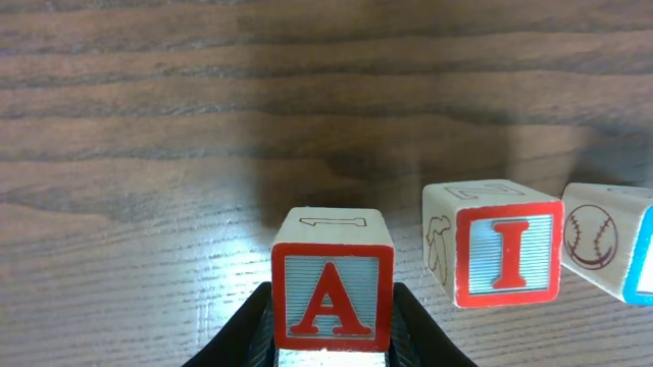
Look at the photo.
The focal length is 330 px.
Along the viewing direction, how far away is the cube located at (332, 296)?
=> Estimated at 0.080 m.
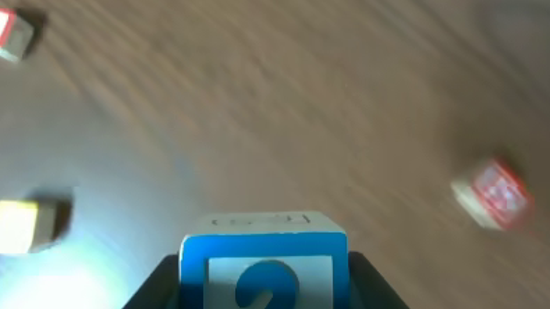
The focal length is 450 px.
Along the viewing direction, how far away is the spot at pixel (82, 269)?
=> Estimated at 0.338 m.
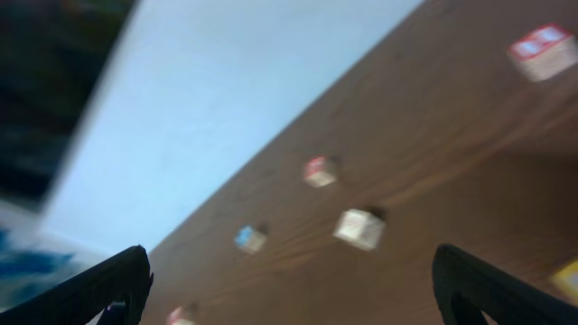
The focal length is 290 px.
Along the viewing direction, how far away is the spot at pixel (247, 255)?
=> Estimated at 0.489 m.
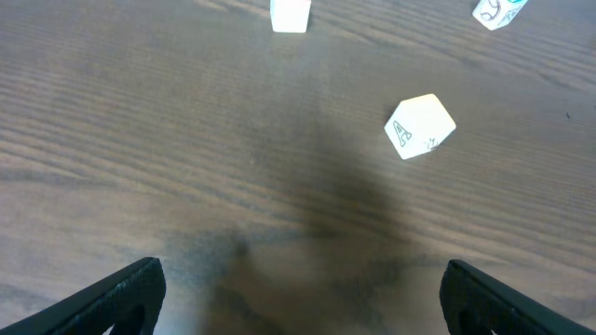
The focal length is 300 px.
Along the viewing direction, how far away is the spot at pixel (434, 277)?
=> Estimated at 0.181 m.
